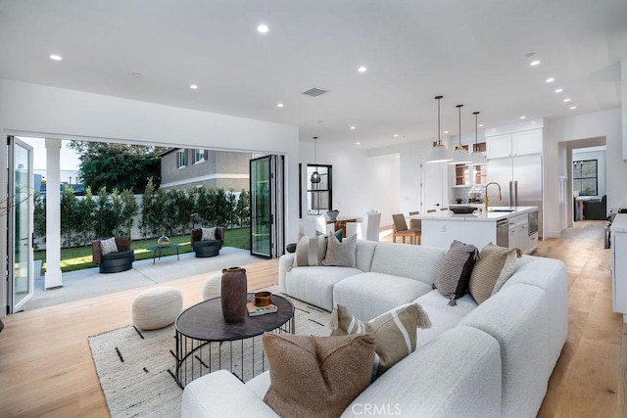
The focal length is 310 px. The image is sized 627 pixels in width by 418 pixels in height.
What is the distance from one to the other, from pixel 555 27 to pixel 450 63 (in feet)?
3.38

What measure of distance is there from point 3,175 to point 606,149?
34.9 feet

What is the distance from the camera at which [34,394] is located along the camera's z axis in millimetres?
2176

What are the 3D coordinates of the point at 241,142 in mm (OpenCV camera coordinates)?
(-1383, -1280, 5977)

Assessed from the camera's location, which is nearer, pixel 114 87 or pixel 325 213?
pixel 114 87

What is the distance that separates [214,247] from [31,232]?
10.8 feet

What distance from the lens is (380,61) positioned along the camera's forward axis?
3.68 metres

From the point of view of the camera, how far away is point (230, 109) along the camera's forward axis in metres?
5.40

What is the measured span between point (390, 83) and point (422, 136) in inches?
183

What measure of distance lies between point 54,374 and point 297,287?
7.42 feet

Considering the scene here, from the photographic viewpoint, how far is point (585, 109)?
21.0 feet

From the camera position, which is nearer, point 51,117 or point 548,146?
point 51,117

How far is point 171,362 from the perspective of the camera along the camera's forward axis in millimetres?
2482

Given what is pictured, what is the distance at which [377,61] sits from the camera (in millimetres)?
3678

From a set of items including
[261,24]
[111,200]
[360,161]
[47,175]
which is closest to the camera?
[261,24]

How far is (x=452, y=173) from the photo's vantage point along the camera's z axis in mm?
9055

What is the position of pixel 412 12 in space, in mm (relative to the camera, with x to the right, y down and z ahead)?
(865, -1713, 2707)

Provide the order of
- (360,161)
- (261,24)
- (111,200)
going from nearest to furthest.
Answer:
(261,24)
(111,200)
(360,161)

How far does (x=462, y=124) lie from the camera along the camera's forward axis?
7.32 metres

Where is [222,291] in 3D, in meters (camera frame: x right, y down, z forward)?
(-0.65, 0.59, 2.24)

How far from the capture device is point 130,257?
19.7 feet

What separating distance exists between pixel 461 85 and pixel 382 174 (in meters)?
6.94

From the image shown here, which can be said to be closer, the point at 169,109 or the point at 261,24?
the point at 261,24
